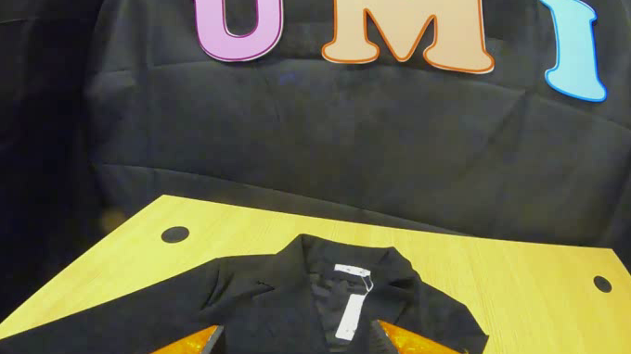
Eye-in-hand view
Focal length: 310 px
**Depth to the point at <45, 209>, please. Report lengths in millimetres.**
About 679 millimetres.

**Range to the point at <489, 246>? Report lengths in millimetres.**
About 505 millimetres.

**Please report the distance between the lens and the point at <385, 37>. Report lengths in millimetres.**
About 581 millimetres.

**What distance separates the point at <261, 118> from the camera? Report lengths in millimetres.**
About 740 millimetres.

